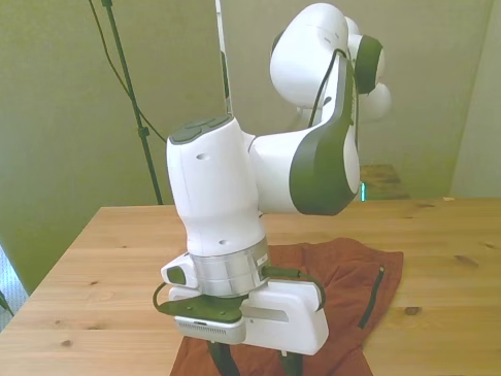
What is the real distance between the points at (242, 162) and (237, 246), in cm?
8.5
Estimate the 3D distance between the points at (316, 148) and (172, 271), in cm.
21.4
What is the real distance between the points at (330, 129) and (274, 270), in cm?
16.2
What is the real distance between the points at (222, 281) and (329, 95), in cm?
26.2
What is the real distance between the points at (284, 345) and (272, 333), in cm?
1.8
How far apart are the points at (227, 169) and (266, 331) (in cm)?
18.3
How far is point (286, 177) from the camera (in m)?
0.44
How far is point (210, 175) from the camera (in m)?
0.39
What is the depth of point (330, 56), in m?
0.55
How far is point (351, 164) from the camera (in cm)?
43.6
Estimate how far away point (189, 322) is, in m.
0.51
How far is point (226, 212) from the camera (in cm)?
40.1
